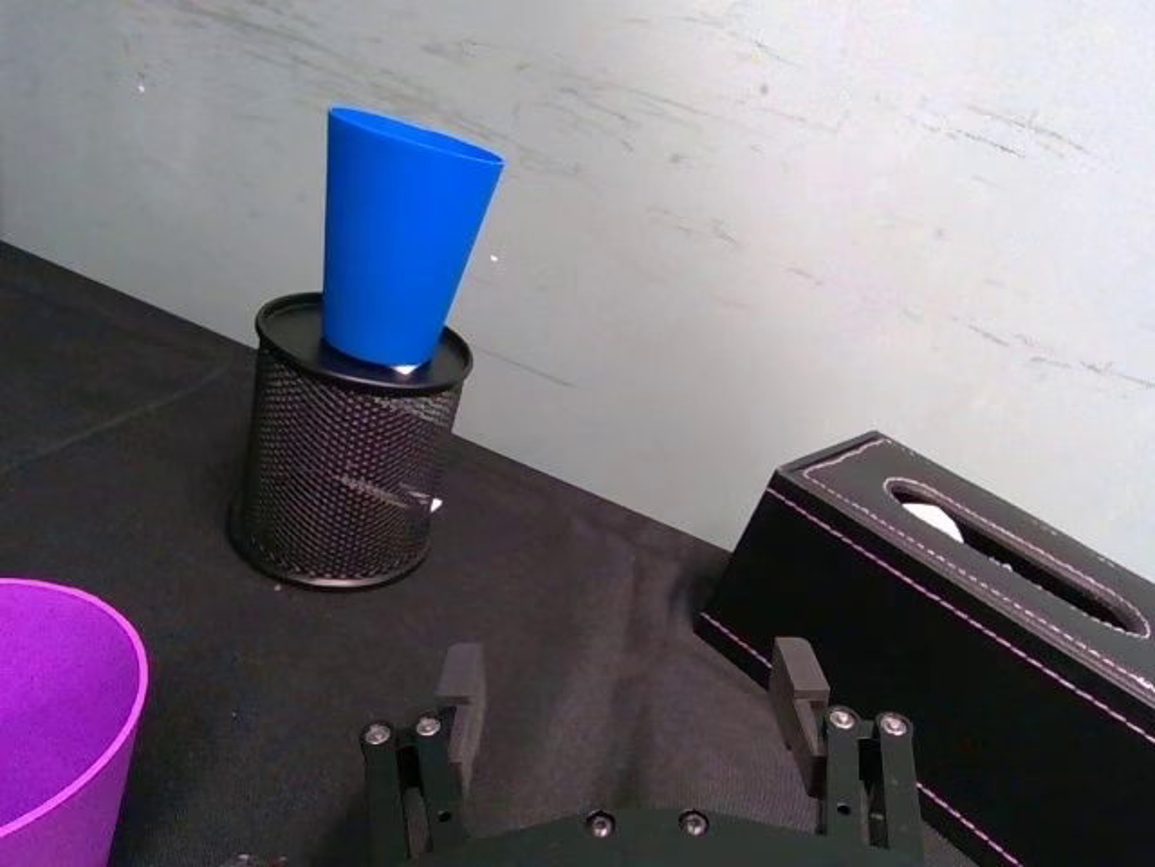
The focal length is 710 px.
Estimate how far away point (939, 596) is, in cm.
26.5
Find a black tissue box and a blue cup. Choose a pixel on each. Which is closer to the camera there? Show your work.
Black tissue box: pixel (939, 578), depth ≈ 26.4 cm
Blue cup: pixel (401, 237), depth ≈ 23.9 cm
Depths: 23.9 < 26.4
Answer: blue cup
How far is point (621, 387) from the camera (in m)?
0.67
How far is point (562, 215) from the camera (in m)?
0.63
